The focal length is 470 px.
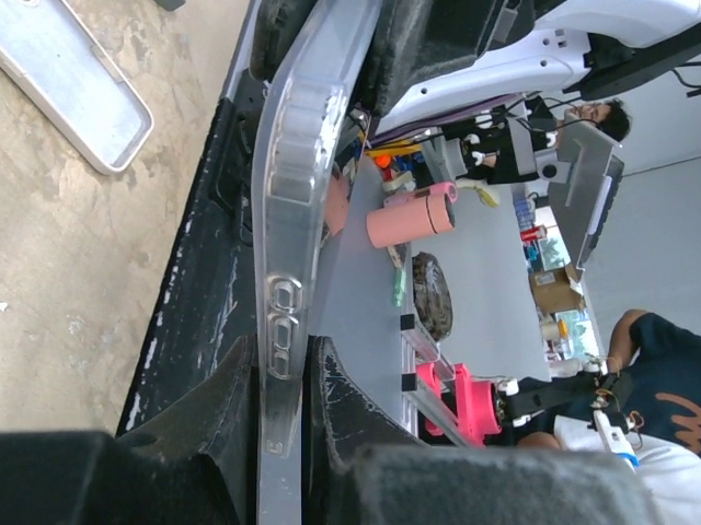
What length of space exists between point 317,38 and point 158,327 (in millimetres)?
300

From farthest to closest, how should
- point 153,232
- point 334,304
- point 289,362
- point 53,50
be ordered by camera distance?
1. point 334,304
2. point 153,232
3. point 53,50
4. point 289,362

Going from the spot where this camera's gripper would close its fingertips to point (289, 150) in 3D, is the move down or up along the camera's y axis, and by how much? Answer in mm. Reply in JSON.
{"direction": "up", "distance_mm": 45}

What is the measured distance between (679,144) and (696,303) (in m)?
1.018

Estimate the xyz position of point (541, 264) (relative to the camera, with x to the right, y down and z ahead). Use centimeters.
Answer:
(114.8, 1.0, 294.4)

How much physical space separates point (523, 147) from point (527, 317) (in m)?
2.090

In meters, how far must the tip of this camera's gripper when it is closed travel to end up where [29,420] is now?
0.187

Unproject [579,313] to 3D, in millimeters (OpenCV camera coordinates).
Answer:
(1321, 296, 2827)

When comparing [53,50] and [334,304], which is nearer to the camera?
[53,50]

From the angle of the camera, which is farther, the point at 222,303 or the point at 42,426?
the point at 222,303

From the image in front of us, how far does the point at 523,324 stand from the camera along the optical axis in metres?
2.747

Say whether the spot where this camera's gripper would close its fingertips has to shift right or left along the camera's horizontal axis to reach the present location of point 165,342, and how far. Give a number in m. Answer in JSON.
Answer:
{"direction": "left", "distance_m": 0.117}

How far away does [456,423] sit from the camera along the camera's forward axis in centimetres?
96.1

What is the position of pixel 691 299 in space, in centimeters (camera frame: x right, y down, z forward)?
(190.2, 20.6, 277.3)

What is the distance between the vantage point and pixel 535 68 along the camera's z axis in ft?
1.371

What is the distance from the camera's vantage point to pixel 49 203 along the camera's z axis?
0.905ft

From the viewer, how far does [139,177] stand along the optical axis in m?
0.352

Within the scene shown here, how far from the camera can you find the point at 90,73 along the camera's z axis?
0.321 metres

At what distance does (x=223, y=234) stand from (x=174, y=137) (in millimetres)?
96

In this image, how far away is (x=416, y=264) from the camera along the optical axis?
179.6cm

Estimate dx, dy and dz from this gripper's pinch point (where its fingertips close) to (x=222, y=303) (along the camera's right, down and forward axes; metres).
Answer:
(-0.093, 0.010, 0.260)

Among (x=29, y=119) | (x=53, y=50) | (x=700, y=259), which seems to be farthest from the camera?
(x=700, y=259)

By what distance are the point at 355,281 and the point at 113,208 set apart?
0.429 metres

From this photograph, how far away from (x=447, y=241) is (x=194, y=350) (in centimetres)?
287.8

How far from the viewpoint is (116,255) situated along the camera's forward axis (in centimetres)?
31.6

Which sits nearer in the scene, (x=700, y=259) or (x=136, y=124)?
(x=136, y=124)

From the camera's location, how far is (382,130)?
44.7 cm
